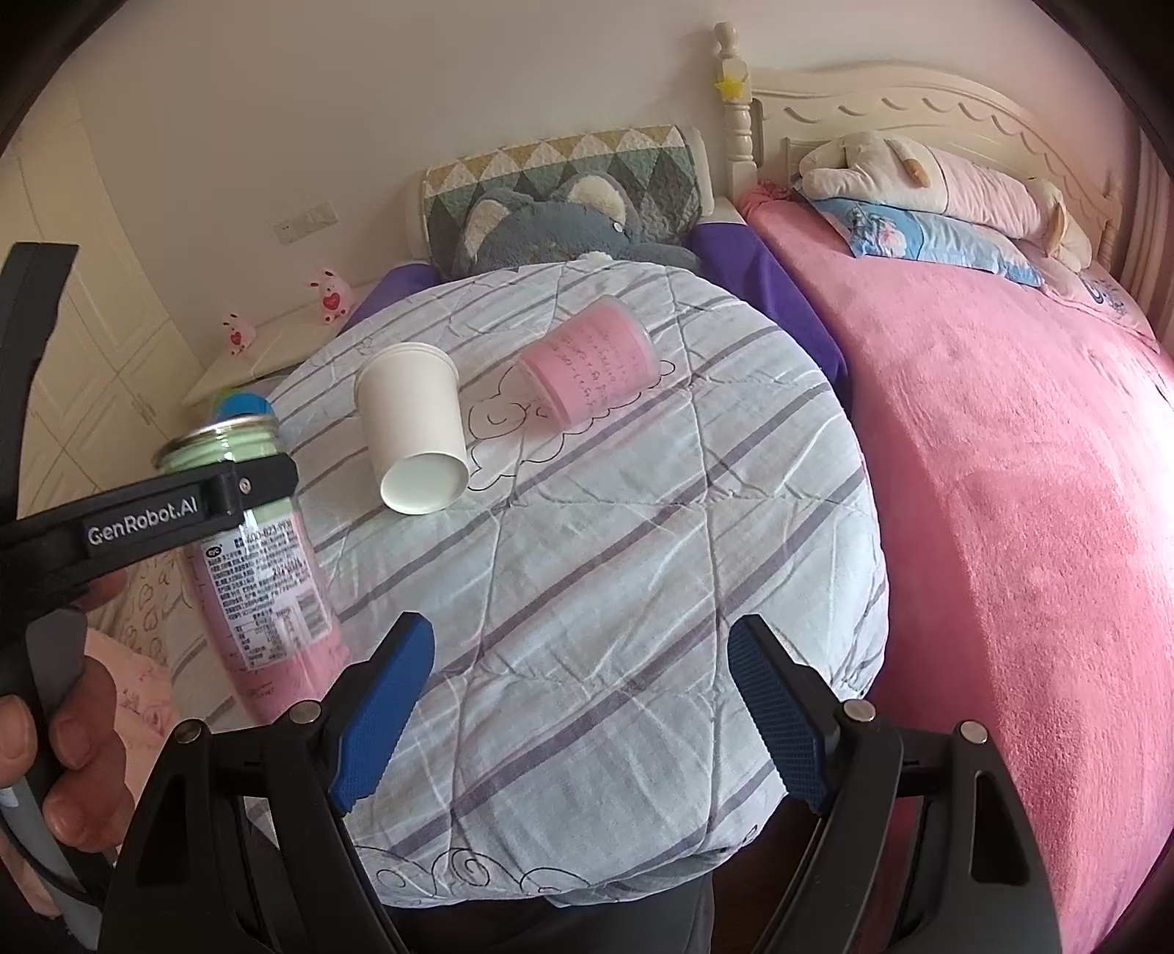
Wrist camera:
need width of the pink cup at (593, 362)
From the image, the width of the pink cup at (593, 362) is estimated at 7.0 centimetres.
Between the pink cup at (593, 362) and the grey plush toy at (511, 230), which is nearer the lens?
Looking at the grey plush toy at (511, 230) and the pink cup at (593, 362), the camera sits closer to the pink cup.
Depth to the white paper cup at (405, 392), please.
Measured from the camera, the white paper cup at (405, 392) is 24.7 centimetres away.
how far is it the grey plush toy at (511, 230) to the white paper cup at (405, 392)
The actual distance between the grey plush toy at (511, 230) and the white paper cup at (405, 392) is close to 77.5 centimetres.
